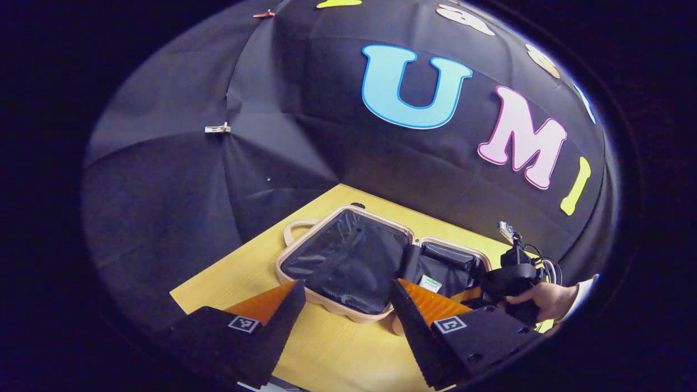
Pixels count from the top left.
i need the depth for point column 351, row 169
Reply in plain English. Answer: Its depth is about 64.6 cm.
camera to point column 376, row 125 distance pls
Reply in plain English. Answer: Estimated at 51.1 cm.
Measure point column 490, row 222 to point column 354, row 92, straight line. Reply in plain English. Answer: About 71.2 cm.
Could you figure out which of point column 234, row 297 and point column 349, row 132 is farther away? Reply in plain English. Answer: Point column 349, row 132 is more distant.
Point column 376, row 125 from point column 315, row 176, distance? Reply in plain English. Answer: roughly 33.6 cm
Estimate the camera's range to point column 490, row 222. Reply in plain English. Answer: The depth is 52.8 cm.
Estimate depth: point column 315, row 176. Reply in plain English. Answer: 71.0 cm, roughly.
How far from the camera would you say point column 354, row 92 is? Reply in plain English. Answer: It's 46.5 cm away.
